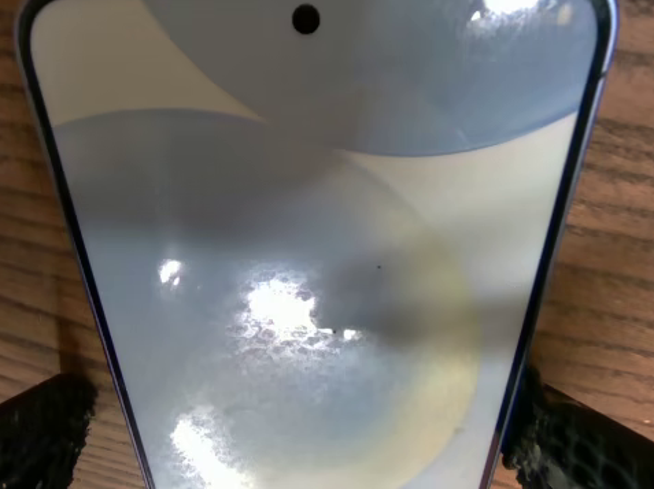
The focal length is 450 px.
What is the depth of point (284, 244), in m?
0.071
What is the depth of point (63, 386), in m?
0.088
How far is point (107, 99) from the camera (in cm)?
6.2
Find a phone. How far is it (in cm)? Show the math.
Location: (316, 256)
Edges: (74, 242), (557, 242)
Size in pixels = 557 - 74 = 483 px
True size: about 8.1 cm
Depth = focal length * true size / size in pixels = 450 * 8.1 / 483 = 7.5 cm
